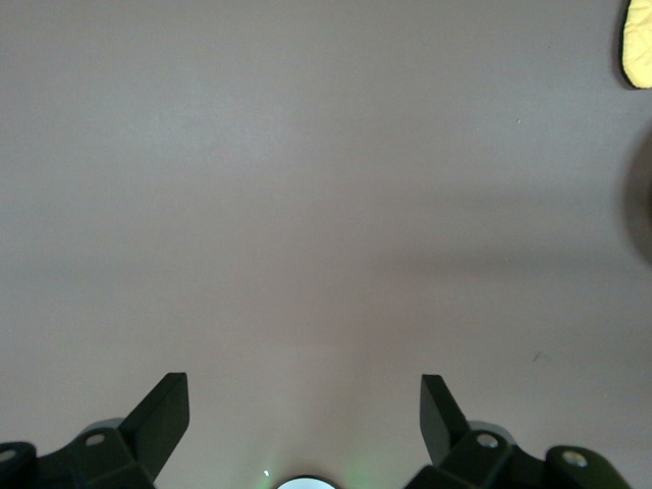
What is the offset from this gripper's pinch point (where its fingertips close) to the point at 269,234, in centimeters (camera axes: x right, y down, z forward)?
(-8.3, -8.4, 45.4)

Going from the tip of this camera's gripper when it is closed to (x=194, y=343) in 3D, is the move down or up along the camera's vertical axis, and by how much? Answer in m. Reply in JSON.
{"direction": "down", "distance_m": 0.099}

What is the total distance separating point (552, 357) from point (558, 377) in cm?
4.0

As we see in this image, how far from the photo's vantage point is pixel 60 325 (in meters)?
0.67

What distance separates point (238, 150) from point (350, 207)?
7.43 inches

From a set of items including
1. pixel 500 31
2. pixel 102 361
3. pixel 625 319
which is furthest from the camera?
pixel 102 361

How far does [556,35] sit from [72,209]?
0.76 m

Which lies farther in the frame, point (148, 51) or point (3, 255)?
point (3, 255)

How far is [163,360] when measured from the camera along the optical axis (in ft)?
2.23

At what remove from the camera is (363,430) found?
693 mm

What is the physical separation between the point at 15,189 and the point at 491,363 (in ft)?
2.69

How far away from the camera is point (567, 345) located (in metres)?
0.64

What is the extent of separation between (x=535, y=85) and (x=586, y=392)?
505 millimetres

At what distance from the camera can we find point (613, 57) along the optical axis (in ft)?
1.78

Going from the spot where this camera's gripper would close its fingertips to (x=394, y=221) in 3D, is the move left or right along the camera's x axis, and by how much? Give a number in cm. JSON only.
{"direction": "right", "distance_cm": 11.0}

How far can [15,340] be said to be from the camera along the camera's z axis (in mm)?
682

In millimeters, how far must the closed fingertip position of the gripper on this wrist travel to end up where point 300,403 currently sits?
563

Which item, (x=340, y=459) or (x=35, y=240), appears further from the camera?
(x=340, y=459)

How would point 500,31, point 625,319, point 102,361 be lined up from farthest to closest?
1. point 102,361
2. point 625,319
3. point 500,31

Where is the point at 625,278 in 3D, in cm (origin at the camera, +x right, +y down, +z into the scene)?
(46.2, 4.6, 61.2)

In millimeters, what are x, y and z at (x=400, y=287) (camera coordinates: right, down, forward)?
(114, 62, 629)

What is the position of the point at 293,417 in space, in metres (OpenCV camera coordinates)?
(-0.062, 0.296, 0.692)

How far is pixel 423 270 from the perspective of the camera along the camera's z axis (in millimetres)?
622

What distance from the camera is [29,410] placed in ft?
2.34

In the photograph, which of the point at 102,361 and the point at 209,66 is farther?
the point at 102,361

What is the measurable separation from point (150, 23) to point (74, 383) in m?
0.61

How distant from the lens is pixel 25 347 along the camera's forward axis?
2.245ft
